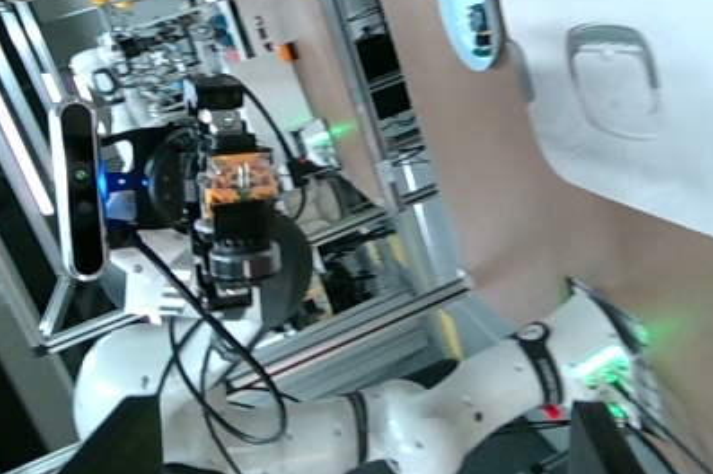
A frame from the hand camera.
[request] What's the left-right, up-down, front-back correction to get the jaws on the orange switch near <234, 182>? (Unit: inches) Roughly is fine.
[reply] left 3 in, up 1 in and forward 8 in
